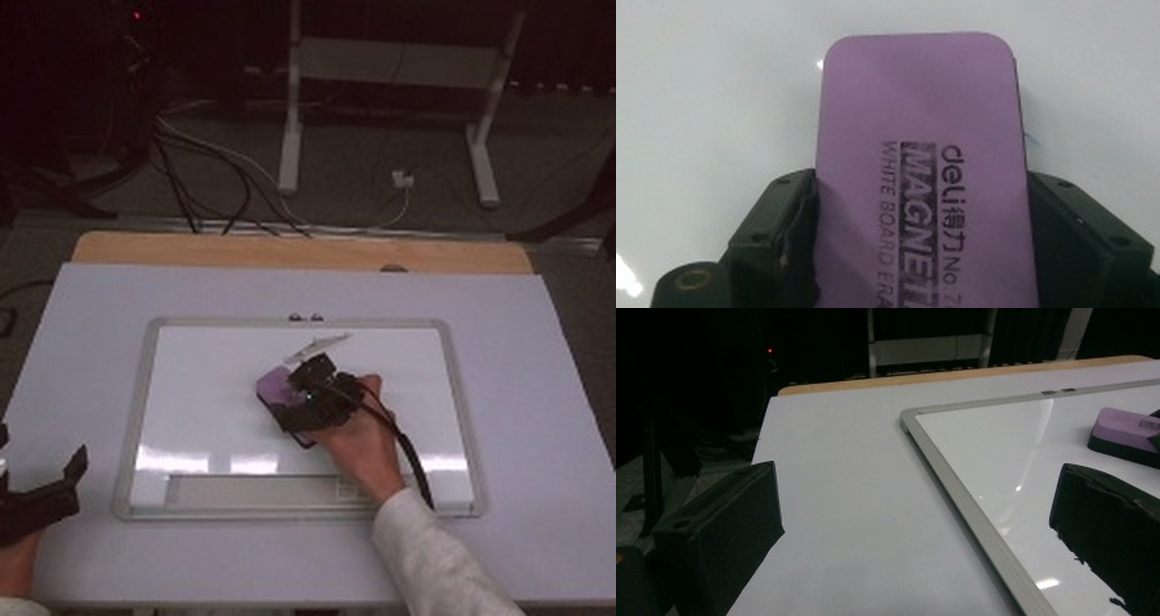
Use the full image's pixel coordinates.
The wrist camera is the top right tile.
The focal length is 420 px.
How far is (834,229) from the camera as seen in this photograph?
0.084 m

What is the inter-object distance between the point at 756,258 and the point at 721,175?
77 millimetres

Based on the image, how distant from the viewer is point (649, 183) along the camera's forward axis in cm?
13.4

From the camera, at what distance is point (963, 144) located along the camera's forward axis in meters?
0.088

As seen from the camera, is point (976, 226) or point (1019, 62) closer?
point (976, 226)

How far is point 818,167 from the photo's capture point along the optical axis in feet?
0.291

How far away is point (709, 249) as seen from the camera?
0.124 metres

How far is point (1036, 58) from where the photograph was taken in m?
0.145

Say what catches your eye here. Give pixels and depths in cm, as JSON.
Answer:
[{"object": "eraser", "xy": [922, 219], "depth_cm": 8.3}]

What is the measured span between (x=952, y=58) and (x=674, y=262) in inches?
3.90

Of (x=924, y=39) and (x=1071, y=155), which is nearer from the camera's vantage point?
(x=924, y=39)

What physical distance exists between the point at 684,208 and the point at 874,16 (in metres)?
0.093

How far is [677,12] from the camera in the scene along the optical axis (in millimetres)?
161

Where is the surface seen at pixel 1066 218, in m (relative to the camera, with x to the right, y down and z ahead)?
(0.031, 0.011, 0.074)

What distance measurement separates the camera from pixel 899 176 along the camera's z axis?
8.6 centimetres

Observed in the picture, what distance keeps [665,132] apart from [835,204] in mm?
87

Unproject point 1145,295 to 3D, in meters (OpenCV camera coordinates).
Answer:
(0.040, 0.022, 0.066)

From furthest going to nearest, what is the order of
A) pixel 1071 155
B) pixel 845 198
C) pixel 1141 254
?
pixel 1071 155 → pixel 845 198 → pixel 1141 254
